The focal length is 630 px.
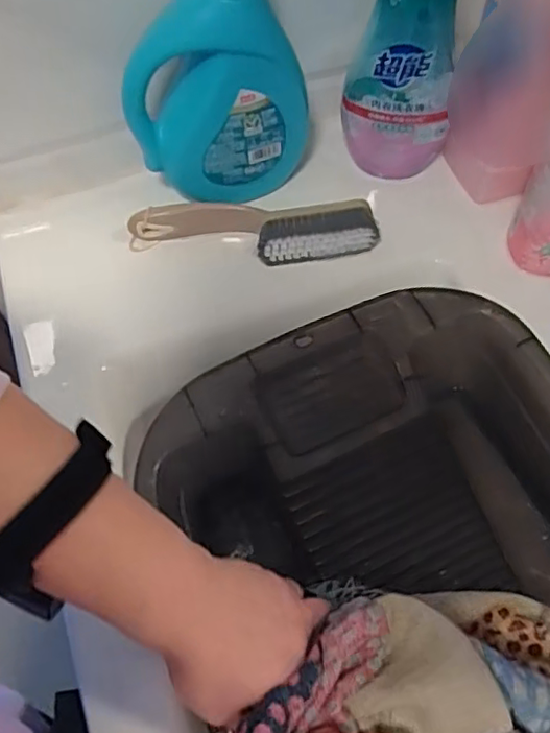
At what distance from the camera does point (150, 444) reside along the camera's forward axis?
468mm

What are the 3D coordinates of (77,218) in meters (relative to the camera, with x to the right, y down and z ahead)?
(-0.184, -0.139, 0.593)

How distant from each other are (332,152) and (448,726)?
524mm

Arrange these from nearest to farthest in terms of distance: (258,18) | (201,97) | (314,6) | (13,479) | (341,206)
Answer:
(13,479) < (258,18) < (201,97) < (341,206) < (314,6)

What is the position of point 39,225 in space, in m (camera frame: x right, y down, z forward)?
(-0.220, -0.133, 0.595)

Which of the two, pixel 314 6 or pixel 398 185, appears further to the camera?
pixel 314 6

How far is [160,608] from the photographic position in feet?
0.975

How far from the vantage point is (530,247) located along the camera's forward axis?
0.519 meters

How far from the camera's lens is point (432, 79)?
1.681 feet

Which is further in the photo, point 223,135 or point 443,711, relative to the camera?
point 223,135

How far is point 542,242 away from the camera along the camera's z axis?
20.09 inches

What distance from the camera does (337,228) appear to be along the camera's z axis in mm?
533

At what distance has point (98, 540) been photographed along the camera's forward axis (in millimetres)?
289

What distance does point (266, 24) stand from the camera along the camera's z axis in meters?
0.454

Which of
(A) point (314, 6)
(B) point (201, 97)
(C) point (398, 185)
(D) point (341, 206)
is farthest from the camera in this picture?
(A) point (314, 6)

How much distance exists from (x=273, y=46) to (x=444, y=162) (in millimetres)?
226

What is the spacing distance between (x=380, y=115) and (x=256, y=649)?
0.440m

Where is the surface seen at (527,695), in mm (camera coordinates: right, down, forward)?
(143, 186, 354)

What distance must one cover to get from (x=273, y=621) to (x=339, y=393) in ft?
0.641

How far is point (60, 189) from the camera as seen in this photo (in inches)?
23.34

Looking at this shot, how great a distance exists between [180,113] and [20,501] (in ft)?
1.150

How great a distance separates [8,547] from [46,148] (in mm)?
369

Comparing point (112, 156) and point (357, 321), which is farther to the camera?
point (112, 156)
